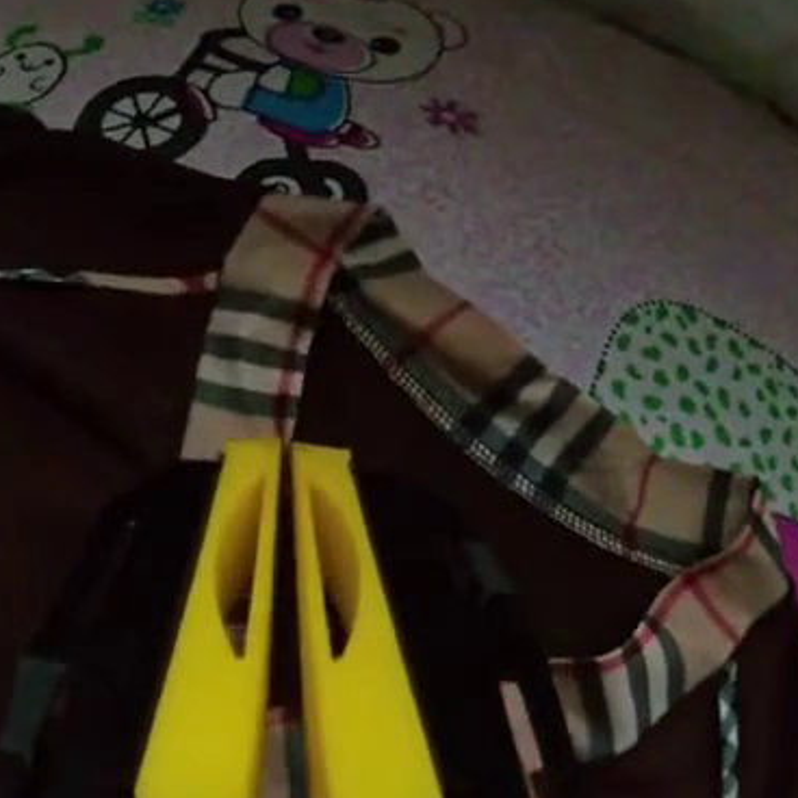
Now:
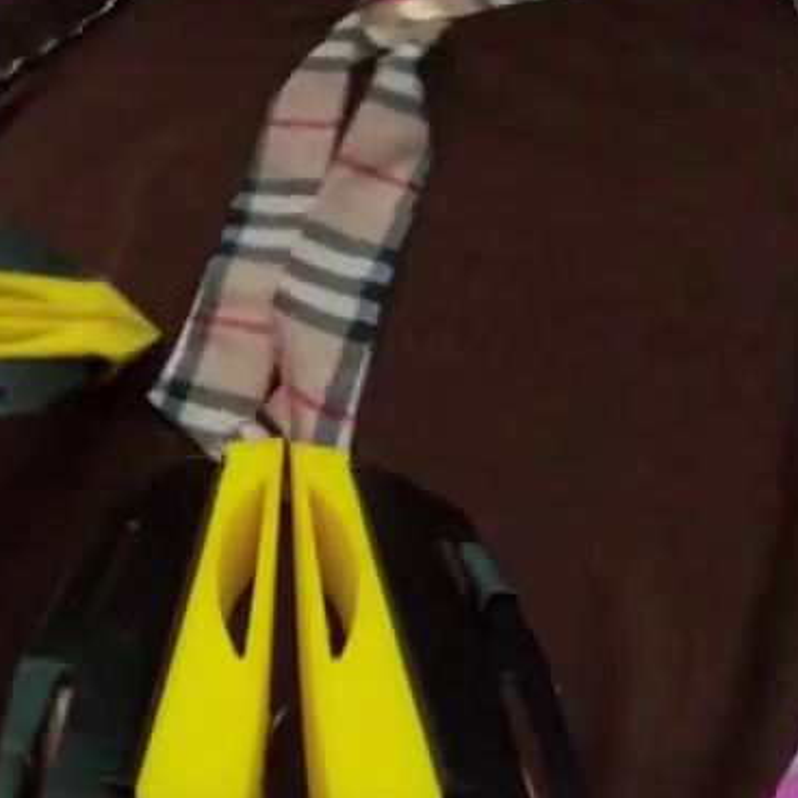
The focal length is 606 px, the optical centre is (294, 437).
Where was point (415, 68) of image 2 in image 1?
out of view
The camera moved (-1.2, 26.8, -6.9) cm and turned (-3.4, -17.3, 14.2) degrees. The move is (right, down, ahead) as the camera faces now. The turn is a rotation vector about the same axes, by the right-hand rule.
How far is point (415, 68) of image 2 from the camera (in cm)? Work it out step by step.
Same point in image 1: out of view, so can't triangulate
Depth ≈ 21.9 cm
